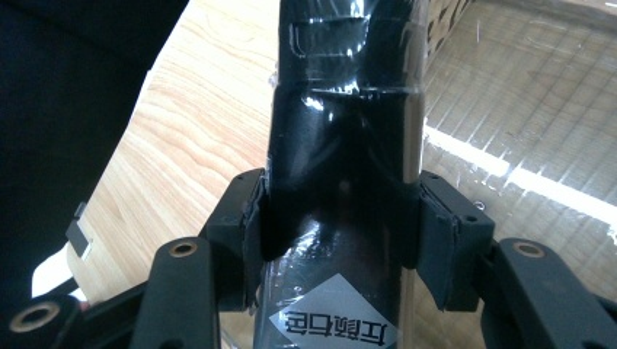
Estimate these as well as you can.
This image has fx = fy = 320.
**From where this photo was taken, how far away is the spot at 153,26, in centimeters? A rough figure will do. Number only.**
100

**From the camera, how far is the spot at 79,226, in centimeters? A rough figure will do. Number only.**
37

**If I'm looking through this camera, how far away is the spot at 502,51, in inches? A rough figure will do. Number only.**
7

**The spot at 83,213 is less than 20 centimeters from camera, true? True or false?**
false

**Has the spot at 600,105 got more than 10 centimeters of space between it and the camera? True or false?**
true

